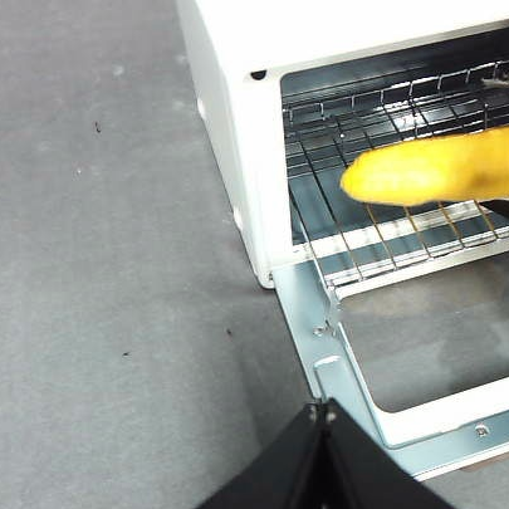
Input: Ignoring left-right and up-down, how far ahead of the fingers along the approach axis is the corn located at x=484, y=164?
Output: about 16.4cm
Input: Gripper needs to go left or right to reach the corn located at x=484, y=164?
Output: right
